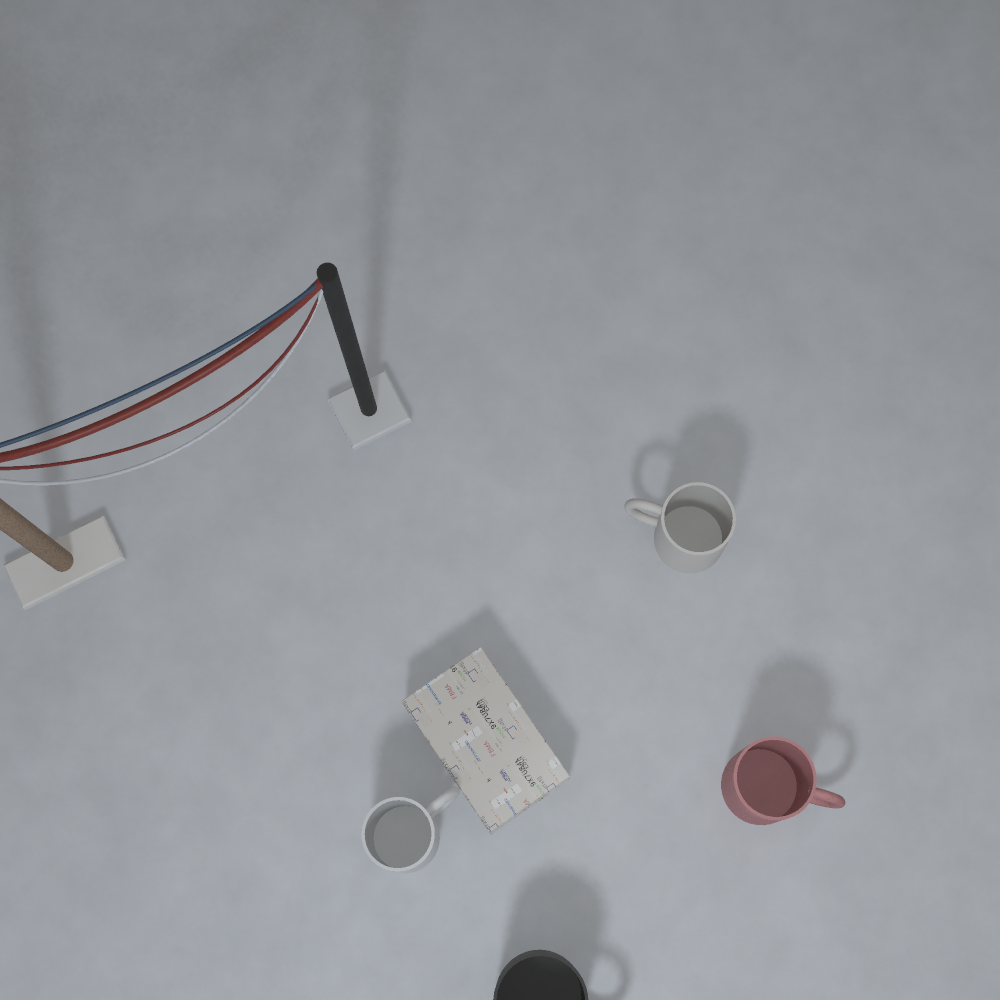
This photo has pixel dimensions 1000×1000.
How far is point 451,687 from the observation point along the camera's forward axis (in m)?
1.715

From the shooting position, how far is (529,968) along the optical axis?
5.599ft

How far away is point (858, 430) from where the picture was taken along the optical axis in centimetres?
182.7

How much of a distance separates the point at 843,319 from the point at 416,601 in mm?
536

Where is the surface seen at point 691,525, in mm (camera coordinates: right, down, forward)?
(195, 26, 1803)

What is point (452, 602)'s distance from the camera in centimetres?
179.2

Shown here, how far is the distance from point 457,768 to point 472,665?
3.95 inches

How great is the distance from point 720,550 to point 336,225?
544 millimetres

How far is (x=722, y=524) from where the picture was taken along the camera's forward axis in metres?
1.782

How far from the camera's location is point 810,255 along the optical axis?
6.137 ft

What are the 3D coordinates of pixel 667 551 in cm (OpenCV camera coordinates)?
(16.6, 5.1, 174.6)

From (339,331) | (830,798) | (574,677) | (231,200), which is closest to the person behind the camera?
(339,331)

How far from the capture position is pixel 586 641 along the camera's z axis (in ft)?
5.844

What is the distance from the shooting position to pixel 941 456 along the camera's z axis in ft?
5.971

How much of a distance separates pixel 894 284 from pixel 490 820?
2.311ft

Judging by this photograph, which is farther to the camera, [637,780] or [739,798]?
[637,780]

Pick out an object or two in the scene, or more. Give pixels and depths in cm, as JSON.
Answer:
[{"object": "mug", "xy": [773, 782], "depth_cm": 174.4}]

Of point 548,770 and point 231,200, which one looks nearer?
point 548,770
